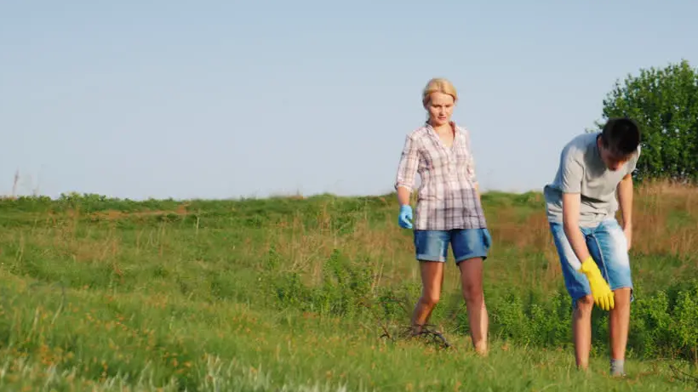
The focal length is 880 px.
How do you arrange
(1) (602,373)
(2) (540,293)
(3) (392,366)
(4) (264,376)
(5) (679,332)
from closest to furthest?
(4) (264,376) < (3) (392,366) < (1) (602,373) < (5) (679,332) < (2) (540,293)

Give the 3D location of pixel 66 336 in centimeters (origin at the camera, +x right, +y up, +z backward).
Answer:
(-150, -75, -487)

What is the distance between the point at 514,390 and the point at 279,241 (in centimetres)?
1066

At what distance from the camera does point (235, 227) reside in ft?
69.0

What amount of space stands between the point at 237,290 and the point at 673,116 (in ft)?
91.9

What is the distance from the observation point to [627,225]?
6.77m

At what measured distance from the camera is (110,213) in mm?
22855

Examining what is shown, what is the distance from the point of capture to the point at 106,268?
13641 millimetres

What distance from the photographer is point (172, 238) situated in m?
18.0

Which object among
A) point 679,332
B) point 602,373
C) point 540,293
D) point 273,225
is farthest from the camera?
point 273,225

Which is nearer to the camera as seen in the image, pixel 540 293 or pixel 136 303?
pixel 136 303

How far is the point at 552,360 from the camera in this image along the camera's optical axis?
712 cm

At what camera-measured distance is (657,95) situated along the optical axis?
36711 mm

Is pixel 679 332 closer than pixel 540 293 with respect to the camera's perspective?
Yes

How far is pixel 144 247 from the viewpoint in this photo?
16.3m

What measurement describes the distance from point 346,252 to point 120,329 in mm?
8037

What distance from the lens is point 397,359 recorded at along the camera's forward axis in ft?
17.9

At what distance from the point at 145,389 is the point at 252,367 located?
0.58 meters

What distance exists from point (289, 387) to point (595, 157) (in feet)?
10.9

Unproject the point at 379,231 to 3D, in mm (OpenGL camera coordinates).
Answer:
(558, -655, -16149)

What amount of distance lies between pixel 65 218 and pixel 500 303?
1054 cm

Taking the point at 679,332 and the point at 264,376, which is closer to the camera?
the point at 264,376

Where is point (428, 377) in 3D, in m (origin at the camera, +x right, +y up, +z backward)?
(0.43, -0.99, -4.79)
